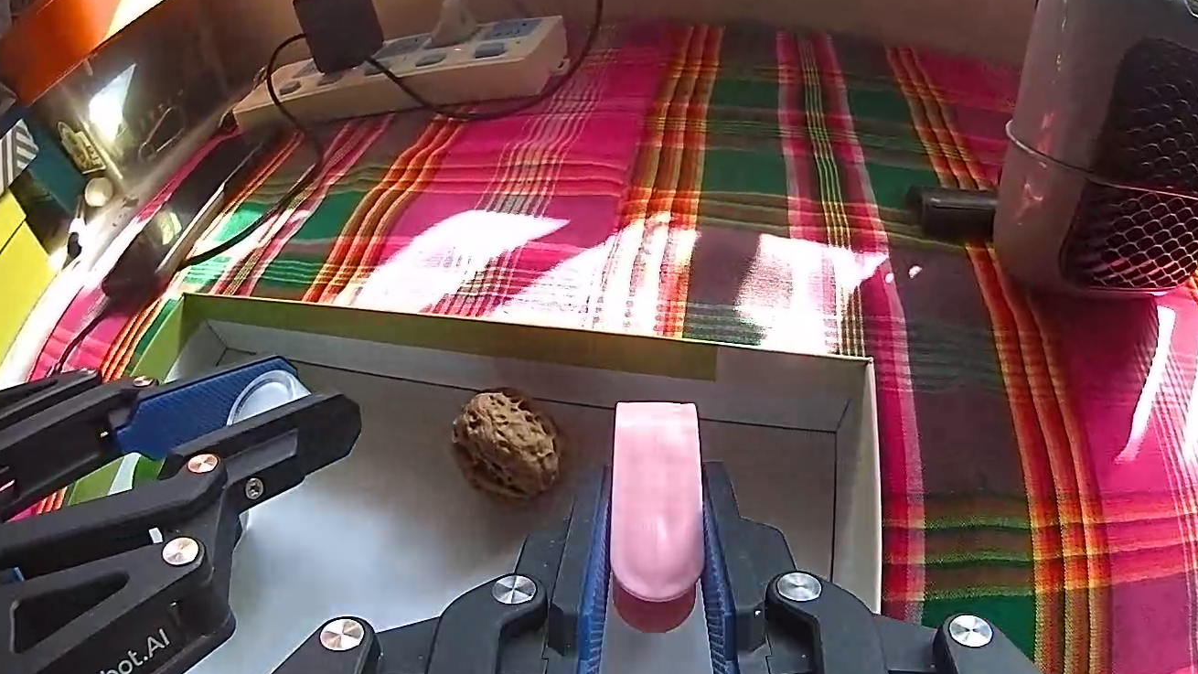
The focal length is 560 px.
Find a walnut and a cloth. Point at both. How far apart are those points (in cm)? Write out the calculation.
Walnut: at (506, 442), depth ≈ 12.8 cm
Cloth: at (1106, 478), depth ≈ 13.3 cm
Gap in the image plane ≈ 18.3 cm
Depth gap = 13.3 - 12.8 = 0.5 cm
Distance = √(gap in the image plane² + depth gap²) = √(18.3² + 0.5²) = 18.3 cm
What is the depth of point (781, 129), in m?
0.26
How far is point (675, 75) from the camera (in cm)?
30.3
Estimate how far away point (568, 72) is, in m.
0.31
